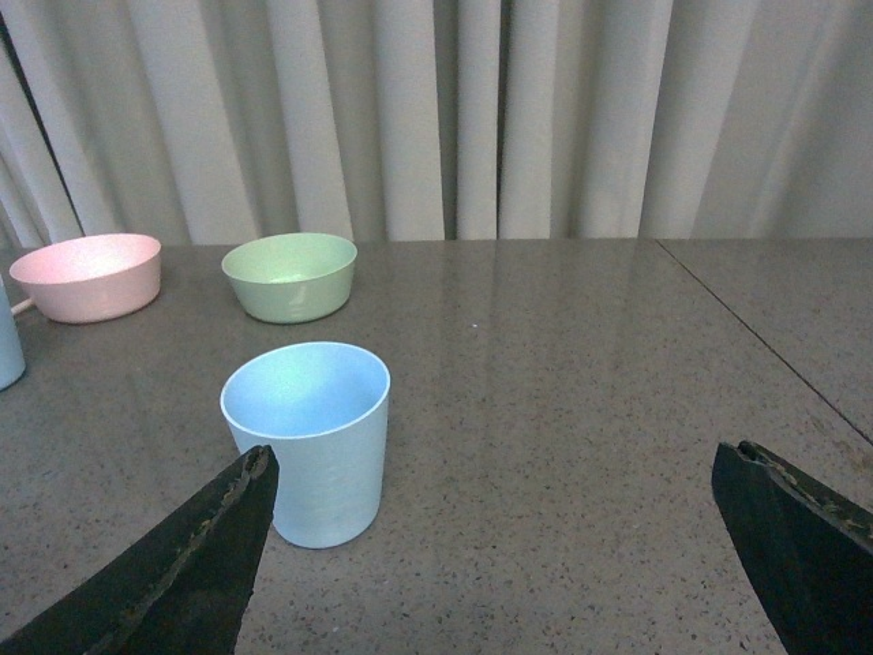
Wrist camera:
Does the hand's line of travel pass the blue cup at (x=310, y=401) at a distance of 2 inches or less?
nope
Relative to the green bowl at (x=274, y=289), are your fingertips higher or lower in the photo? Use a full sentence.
The fingertips are lower in the photo.
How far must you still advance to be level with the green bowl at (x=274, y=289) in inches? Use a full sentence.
Ignoring sideways offset, the green bowl is ahead of the fingertips along the gripper's axis by 12.8 inches.
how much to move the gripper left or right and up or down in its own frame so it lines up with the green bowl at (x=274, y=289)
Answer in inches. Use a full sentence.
It's 5.6 inches to the left and 4.7 inches down in the gripper's frame.
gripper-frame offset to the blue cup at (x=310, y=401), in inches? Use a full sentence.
Move 3.0 inches to the left, 4.2 inches down and 6.2 inches forward.
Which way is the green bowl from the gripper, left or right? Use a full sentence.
With the gripper as reference, the green bowl sits to the left.
